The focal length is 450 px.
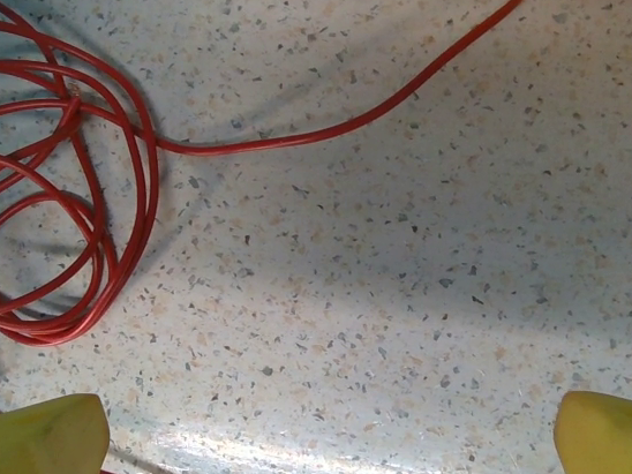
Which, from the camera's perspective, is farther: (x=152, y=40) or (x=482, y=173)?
(x=152, y=40)

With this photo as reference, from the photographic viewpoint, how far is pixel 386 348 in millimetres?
156

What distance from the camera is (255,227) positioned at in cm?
16.4

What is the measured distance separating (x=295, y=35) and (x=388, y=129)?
0.048 meters

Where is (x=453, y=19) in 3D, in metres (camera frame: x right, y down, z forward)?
(0.047, -0.074, 0.153)

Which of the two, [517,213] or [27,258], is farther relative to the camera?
[27,258]

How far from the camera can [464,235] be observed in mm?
152

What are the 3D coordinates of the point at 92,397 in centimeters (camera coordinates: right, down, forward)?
(-4.5, 3.3, 9.1)

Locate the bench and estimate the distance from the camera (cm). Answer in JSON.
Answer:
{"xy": [414, 315], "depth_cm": 15.4}

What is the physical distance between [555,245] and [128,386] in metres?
0.162

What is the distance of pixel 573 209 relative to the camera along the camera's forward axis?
0.480 feet

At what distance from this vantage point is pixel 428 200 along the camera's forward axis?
0.154 metres

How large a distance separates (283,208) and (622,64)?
0.397ft

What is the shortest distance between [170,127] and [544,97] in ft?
0.433

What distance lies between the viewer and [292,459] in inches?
6.33

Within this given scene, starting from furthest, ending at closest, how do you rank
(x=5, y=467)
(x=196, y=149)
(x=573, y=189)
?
(x=196, y=149), (x=573, y=189), (x=5, y=467)

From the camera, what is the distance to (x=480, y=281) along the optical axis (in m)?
0.151

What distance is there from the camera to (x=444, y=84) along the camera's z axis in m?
0.154
